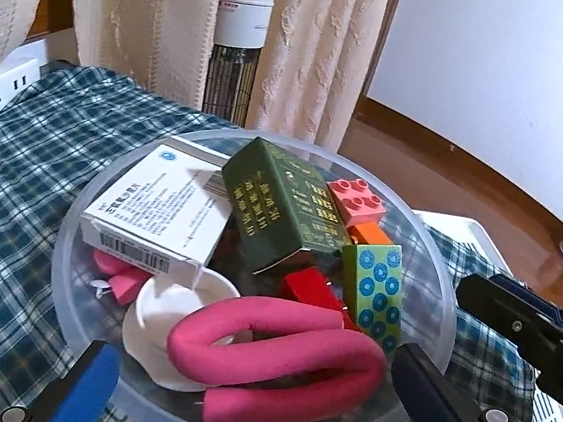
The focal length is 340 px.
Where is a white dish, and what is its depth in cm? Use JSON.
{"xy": [163, 313], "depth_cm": 15.0}
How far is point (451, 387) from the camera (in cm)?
7.6
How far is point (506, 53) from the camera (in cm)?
150.7
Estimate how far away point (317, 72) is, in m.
1.050
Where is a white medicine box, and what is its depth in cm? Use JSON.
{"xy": [153, 219], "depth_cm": 15.5}
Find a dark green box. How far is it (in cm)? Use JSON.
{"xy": [285, 208], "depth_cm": 15.6}
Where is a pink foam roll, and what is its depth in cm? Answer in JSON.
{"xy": [279, 363], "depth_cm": 11.9}
